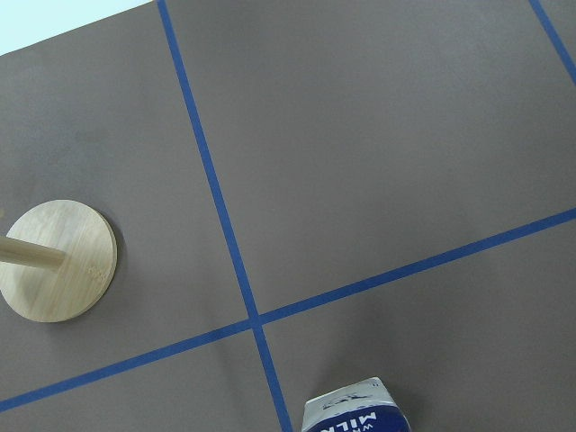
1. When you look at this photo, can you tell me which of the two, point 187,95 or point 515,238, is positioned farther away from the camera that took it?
Point 187,95 is more distant.
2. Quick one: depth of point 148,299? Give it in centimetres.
Roughly 42.9cm from the viewpoint.
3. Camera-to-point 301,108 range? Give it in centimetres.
Looks like 45.9cm.
